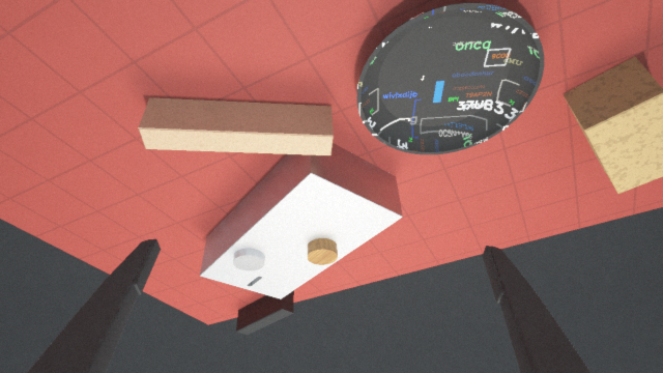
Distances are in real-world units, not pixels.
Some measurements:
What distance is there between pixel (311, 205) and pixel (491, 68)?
15.1 cm

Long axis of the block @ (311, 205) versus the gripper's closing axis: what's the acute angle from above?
52°

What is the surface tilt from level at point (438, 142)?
50°

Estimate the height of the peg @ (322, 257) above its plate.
1.0 cm

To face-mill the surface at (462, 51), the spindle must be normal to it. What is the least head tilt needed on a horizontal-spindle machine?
90°

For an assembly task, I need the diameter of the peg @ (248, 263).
2.6 cm

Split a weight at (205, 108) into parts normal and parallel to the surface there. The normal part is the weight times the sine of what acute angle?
0°

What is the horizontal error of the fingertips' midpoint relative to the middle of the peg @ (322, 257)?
18.4 cm

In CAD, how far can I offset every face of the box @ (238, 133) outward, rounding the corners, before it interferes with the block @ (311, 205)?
0.6 cm

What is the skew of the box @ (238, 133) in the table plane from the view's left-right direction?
5°

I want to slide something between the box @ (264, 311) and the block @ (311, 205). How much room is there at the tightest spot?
5.2 cm

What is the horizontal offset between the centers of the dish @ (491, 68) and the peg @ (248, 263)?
20.7 cm

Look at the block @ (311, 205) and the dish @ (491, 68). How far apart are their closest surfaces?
3.4 cm

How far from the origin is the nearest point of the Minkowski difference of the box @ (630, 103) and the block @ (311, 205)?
13.3 cm

